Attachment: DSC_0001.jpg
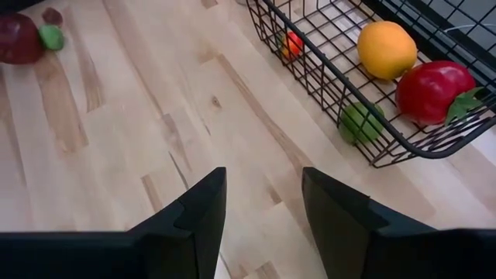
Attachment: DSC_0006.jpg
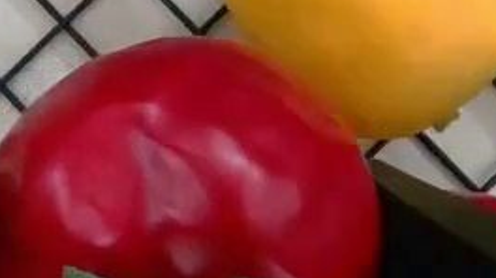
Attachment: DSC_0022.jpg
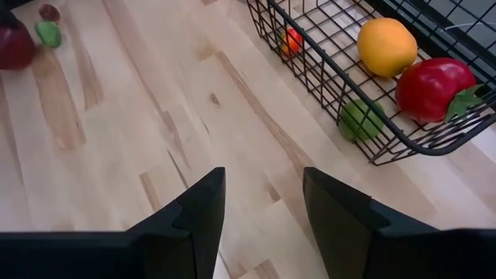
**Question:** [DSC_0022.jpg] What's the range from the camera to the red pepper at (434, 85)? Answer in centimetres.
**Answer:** 24.9 cm

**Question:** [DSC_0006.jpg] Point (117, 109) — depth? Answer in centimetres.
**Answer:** 8.3 cm

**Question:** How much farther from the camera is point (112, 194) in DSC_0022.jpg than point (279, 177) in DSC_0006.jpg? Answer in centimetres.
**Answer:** 21.3 cm

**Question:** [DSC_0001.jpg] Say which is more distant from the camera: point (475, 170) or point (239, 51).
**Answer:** point (239, 51)

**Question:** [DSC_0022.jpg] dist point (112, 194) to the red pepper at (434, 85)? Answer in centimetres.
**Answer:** 36.9 cm

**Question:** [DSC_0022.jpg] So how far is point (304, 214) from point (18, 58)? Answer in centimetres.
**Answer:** 45.8 cm

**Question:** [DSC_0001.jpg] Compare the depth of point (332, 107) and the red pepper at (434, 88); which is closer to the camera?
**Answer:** the red pepper at (434, 88)

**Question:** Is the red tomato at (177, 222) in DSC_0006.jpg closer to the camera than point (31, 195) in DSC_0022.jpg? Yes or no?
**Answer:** yes

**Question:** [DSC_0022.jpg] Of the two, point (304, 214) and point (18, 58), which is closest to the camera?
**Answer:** point (304, 214)

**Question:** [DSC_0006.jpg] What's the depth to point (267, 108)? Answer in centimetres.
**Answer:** 8.8 cm

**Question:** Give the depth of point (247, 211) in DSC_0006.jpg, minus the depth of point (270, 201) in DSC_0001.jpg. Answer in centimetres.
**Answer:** -20.0 cm

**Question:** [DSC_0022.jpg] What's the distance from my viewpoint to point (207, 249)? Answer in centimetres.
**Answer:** 7.3 cm

